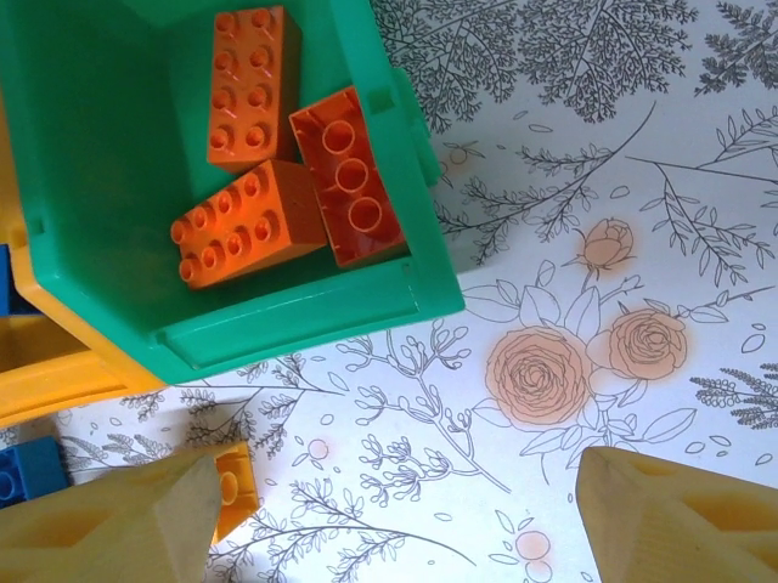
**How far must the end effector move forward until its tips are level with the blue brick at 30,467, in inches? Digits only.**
3.8

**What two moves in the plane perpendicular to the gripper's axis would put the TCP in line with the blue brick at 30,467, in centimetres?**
left: 17.0 and down: 9.6

